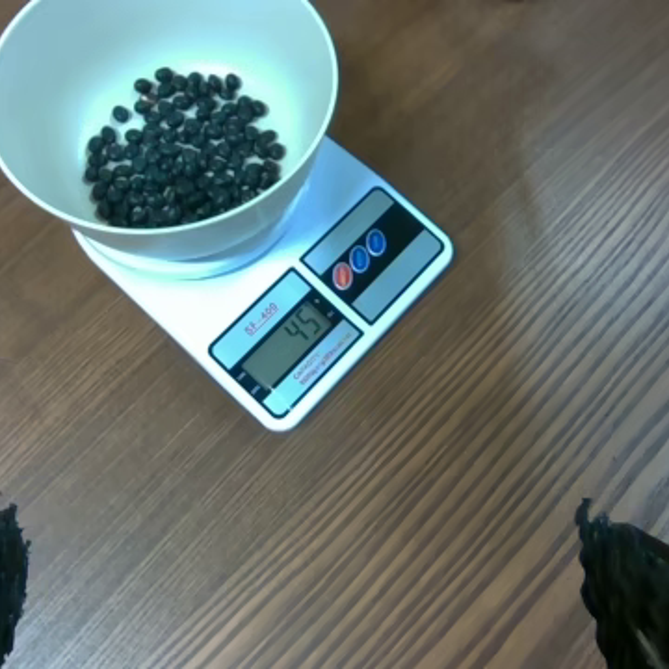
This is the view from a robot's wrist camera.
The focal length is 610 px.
Q1. Range to the white scale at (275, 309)? I need it in inches.
A1. ~13.1 in.

Q2. How far apart are the jaw tips and the white bowl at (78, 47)? I need it in inches.
A2. ~12.7 in.

Q3. I need to center on the white scale. Shift left or right?
A3. Left.

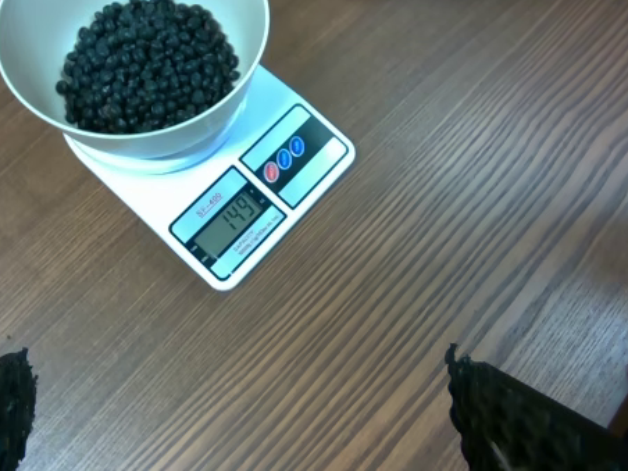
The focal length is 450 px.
Q4. Range to the bowl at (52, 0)? I need it in inches.
A4. ~12.1 in.

Q5. How far apart are the jaw tips and the blue button at (296, 145)? I need it in inches.
A5. ~10.4 in.

Q6. I need to center on the bowl. Shift left or right?
A6. Left.

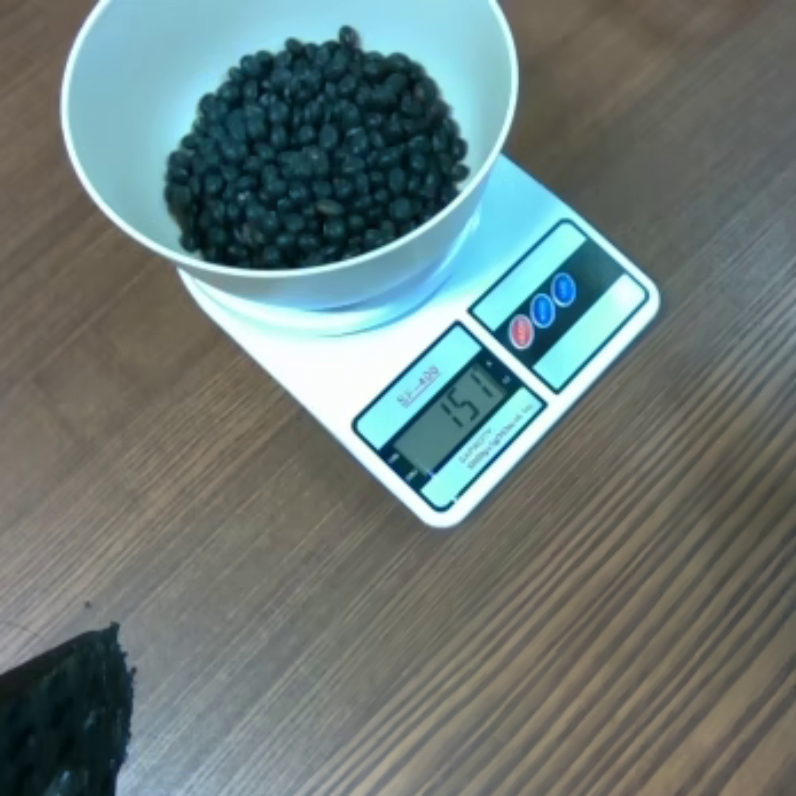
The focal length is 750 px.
Q7. Range to the scale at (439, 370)? I need it in inches.
A7. ~12.8 in.

Q8. How far apart are the jaw tips and the bowl at (154, 53)? I need it in inches.
A8. ~12.2 in.

Q9. I need to center on the scale. Shift left or right?
A9. Left.

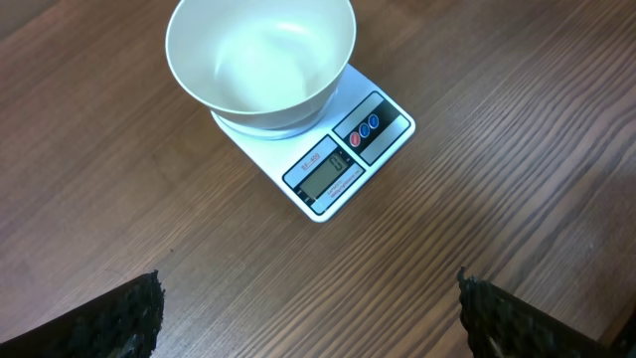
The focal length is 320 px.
Q10. Range to the white scale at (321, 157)? I need it in inches.
A10. ~12.9 in.

Q11. How far apart are the jaw tips and the white bowl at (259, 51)? I need it in inches.
A11. ~12.1 in.

